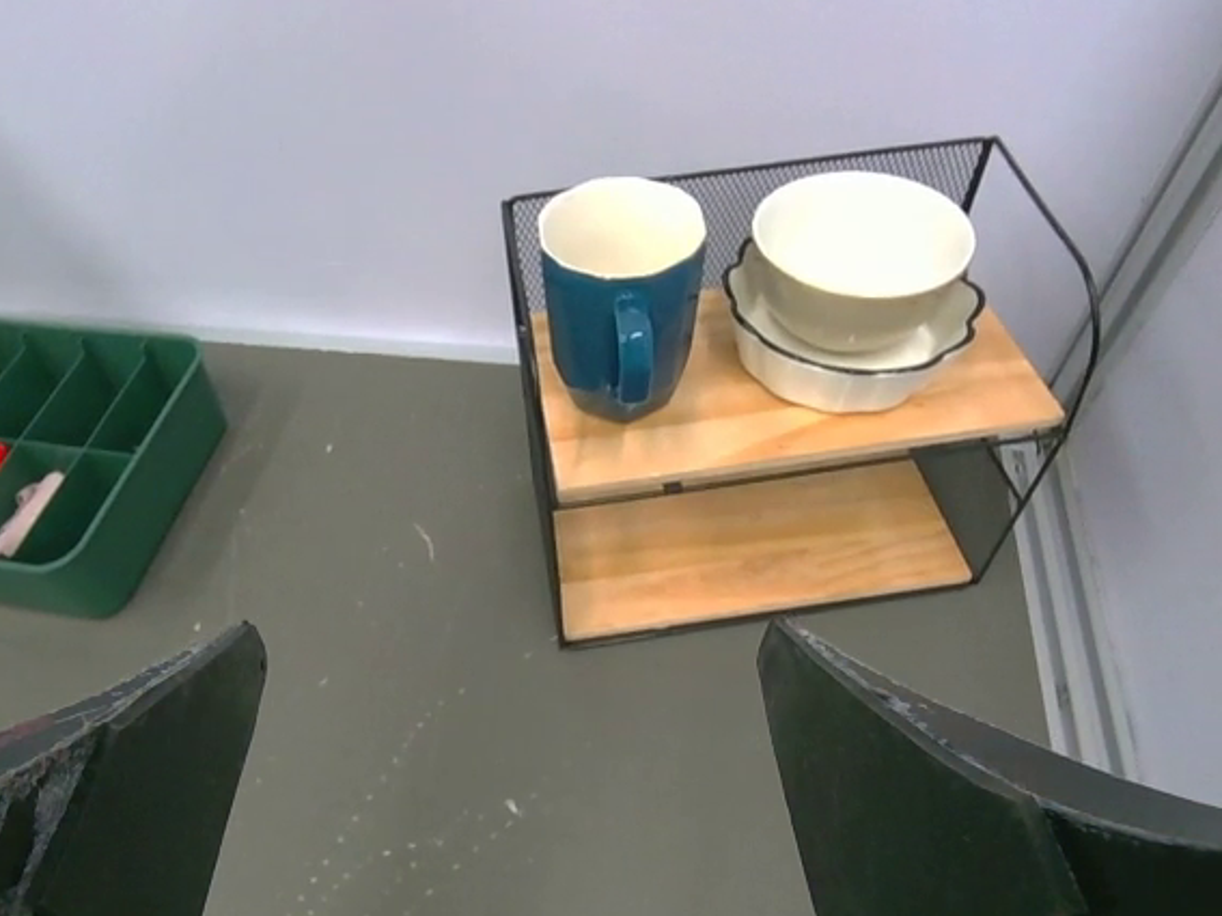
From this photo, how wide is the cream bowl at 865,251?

0.110 m

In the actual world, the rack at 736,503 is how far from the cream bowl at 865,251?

0.224 m

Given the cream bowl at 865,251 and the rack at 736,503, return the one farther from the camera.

The rack

